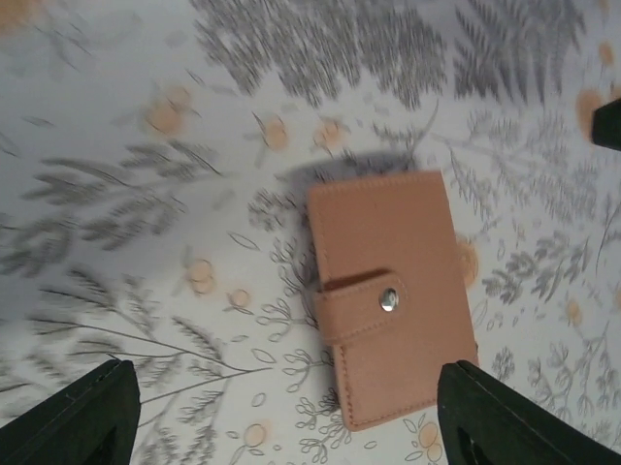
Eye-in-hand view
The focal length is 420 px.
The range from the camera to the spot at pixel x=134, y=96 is 15.3 centimetres.
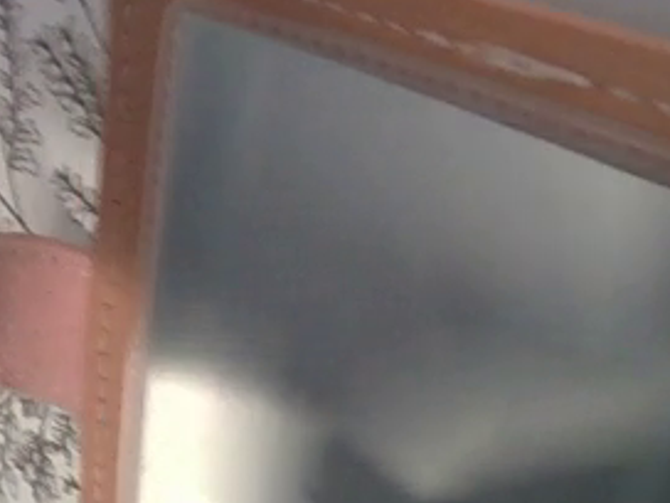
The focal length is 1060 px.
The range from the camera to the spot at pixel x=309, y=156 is 9.4 centimetres.
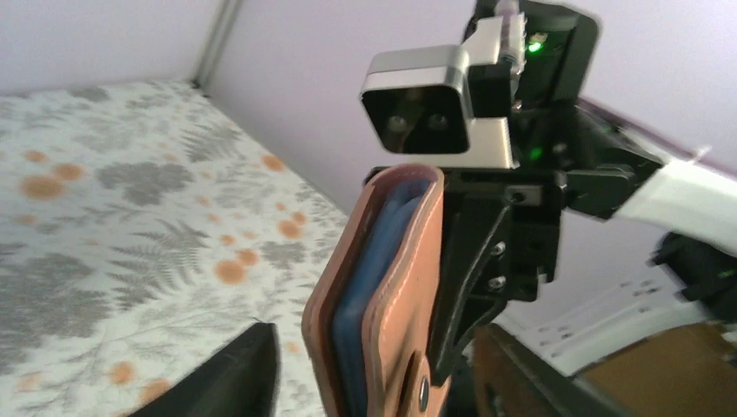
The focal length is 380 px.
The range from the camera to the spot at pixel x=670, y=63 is 56.2 centimetres.
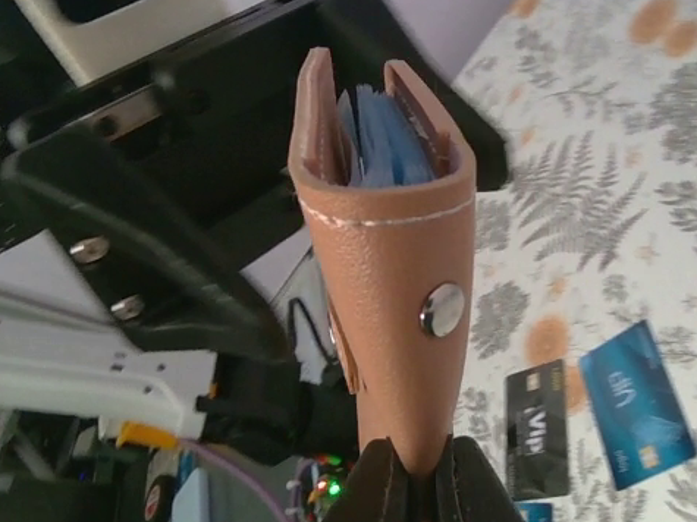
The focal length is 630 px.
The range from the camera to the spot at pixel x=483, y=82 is 60.9 centimetres.
